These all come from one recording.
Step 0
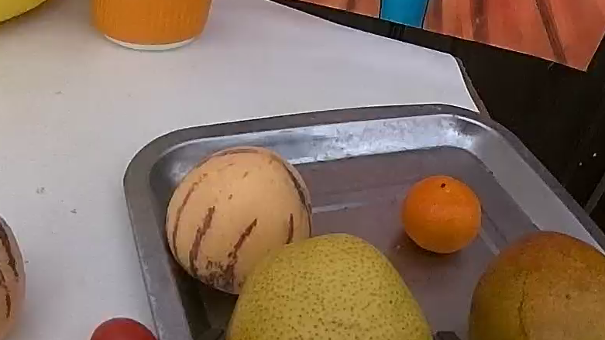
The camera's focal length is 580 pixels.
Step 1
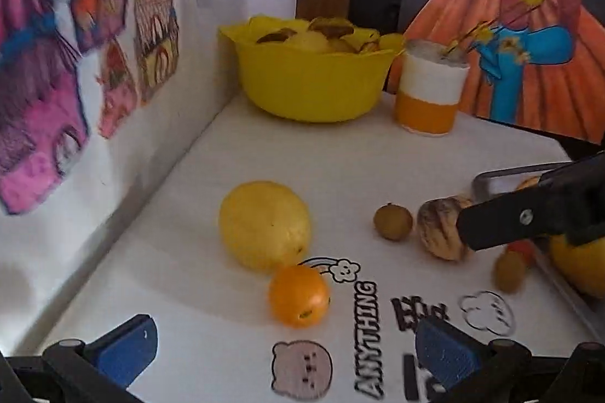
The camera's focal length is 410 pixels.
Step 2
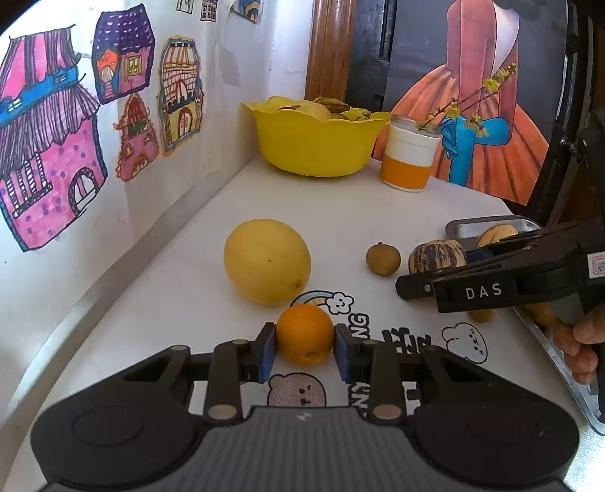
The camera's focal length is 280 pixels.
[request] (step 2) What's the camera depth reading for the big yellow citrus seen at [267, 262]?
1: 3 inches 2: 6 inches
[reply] 2: 6 inches
